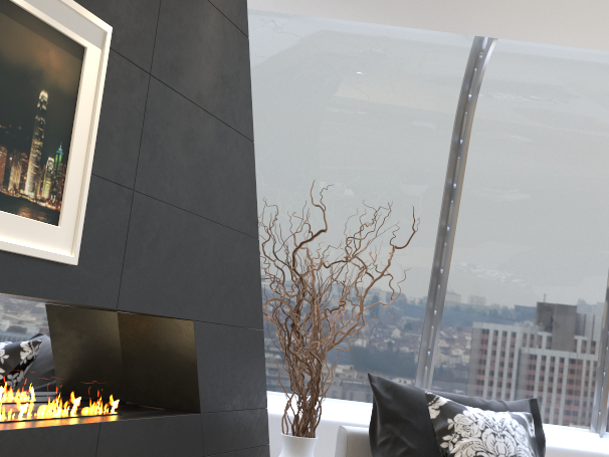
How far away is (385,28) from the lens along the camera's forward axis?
5686 mm

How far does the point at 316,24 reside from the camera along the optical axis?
573cm

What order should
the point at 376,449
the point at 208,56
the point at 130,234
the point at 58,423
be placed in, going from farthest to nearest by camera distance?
the point at 376,449 → the point at 208,56 → the point at 130,234 → the point at 58,423

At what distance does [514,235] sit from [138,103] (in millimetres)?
3586

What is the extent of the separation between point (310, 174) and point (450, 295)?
4.29ft

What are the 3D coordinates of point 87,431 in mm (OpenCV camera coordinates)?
(-748, 702, 3086)

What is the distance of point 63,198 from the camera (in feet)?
9.36

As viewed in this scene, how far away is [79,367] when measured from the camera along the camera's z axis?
3672 millimetres

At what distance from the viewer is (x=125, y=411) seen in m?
3.62

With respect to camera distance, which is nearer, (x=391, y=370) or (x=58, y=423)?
(x=58, y=423)

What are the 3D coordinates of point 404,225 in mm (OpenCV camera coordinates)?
(695, -20, 6172)

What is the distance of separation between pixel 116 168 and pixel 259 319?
1537mm

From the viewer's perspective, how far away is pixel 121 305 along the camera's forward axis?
3233 millimetres

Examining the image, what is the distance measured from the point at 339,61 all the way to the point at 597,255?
2237 millimetres

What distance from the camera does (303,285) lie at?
200 inches

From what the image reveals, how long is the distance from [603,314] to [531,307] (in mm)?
516

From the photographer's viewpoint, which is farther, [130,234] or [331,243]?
[331,243]

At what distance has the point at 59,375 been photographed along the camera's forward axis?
3.55 m

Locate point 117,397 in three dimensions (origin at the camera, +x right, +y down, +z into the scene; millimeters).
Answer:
(-749, 676, 3573)

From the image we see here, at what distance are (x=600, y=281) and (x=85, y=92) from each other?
436 centimetres

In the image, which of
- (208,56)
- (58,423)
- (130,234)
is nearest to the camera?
(58,423)

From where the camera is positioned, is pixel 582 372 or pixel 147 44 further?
pixel 582 372

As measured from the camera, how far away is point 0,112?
2.56m
